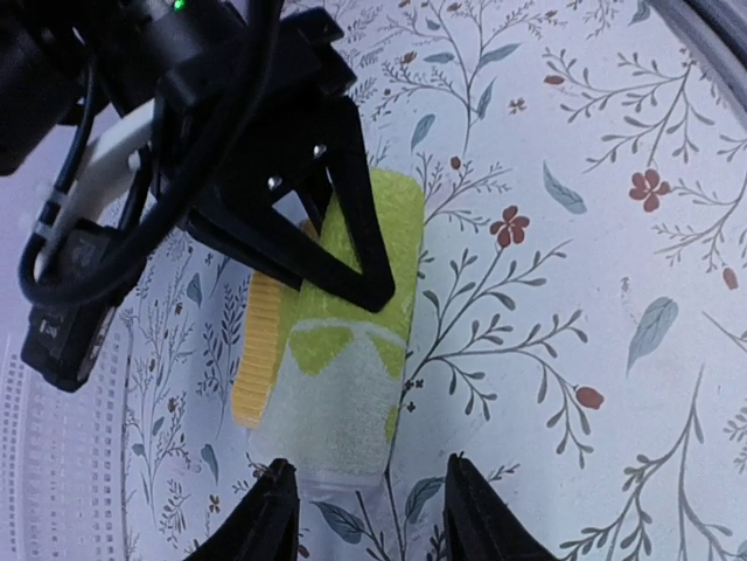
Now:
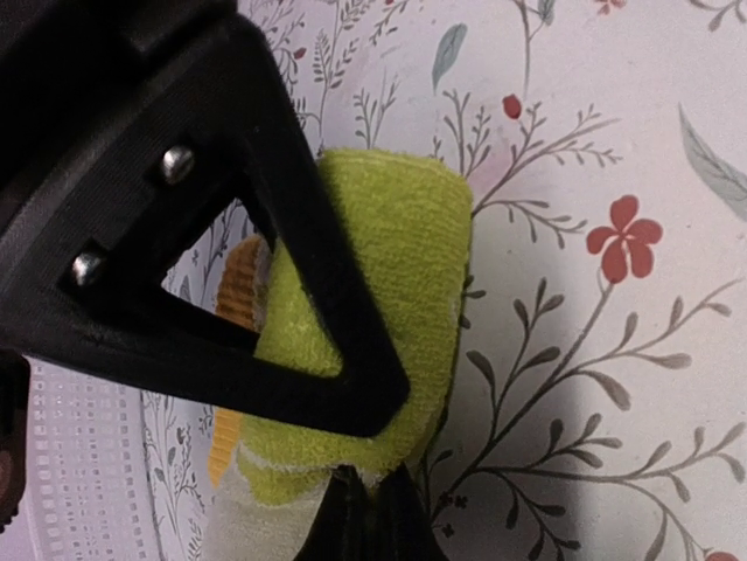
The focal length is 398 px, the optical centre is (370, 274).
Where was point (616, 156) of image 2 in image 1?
[508, 187]
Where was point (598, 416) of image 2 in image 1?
[498, 315]
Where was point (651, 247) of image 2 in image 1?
[523, 229]
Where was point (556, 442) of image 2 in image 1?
[475, 333]
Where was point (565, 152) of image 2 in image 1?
[482, 186]
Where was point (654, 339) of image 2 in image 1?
[525, 272]
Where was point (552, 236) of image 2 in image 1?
[472, 227]
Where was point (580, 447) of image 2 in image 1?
[489, 333]
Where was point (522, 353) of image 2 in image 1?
[454, 287]
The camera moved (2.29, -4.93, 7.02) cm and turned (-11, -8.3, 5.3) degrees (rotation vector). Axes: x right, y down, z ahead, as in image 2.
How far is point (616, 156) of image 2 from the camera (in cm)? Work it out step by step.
Match in image 1: (508, 187)
Lens distortion: too large to triangulate
Depth by eye: about 7.8 cm
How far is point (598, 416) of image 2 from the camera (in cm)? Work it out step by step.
Match in image 1: (498, 315)
Lens distortion: too large to triangulate
Depth by eye: about 7.4 cm
